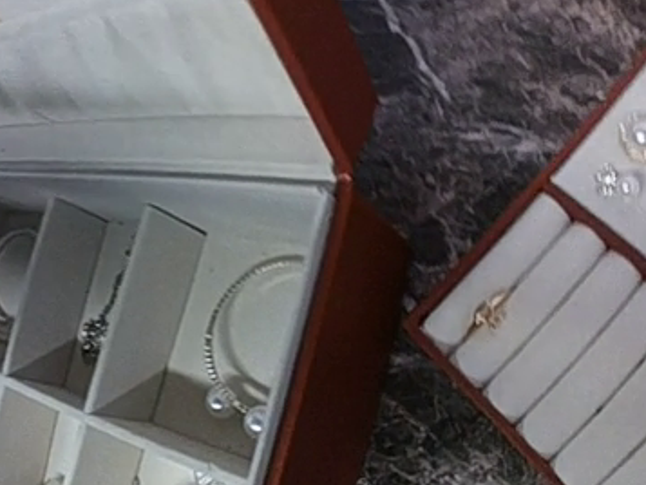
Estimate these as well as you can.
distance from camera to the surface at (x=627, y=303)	15.9 centimeters
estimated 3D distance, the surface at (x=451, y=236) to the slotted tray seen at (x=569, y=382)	6.8 centimeters
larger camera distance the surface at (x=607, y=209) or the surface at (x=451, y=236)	the surface at (x=451, y=236)
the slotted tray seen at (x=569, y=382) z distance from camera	15.8 centimeters
